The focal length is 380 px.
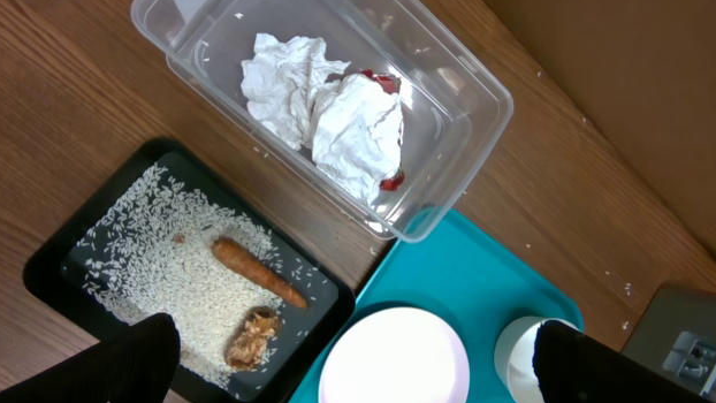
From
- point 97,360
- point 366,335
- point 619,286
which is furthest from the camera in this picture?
point 619,286

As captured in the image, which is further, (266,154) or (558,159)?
(558,159)

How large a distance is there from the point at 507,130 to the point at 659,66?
16.6 cm

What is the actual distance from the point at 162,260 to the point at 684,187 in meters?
0.667

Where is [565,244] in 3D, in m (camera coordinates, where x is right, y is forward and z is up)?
(0.290, 0.518, -0.060)

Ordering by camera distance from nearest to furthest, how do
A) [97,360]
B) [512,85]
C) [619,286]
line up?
[97,360]
[512,85]
[619,286]

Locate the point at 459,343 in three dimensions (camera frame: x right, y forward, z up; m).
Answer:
(0.124, 0.455, -0.174)

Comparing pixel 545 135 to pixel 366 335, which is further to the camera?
pixel 545 135

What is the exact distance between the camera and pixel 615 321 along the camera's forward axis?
1.779 feet

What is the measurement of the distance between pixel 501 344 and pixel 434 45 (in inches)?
14.35

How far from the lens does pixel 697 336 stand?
476mm

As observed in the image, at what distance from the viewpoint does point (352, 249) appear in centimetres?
44.2

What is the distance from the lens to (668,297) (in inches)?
21.26

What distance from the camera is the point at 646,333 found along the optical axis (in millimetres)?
531

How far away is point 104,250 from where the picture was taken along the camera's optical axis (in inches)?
14.80

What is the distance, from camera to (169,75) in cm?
39.1

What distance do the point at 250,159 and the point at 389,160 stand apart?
0.500 ft

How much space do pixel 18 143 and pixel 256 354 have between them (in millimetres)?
311

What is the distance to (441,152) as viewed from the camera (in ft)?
1.517

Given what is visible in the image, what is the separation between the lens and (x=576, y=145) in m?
0.520

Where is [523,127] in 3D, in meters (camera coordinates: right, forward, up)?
(0.221, 0.498, 0.099)

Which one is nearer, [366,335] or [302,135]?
[302,135]

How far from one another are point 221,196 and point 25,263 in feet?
0.627
